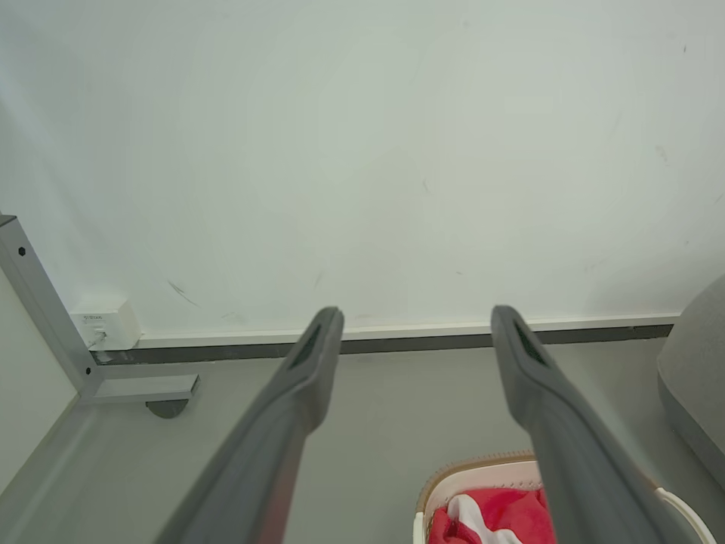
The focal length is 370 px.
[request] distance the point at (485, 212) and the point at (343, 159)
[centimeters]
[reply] Estimated: 27.2 centimeters.
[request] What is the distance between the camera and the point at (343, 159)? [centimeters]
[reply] It's about 63.0 centimeters away.
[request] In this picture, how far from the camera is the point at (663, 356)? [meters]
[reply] It's 0.566 meters away.
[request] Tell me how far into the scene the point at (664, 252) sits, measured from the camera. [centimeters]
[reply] Somewhere near 69.8 centimeters.
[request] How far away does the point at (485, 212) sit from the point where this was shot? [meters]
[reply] That's 0.669 meters.
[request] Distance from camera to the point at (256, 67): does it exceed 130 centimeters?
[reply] no
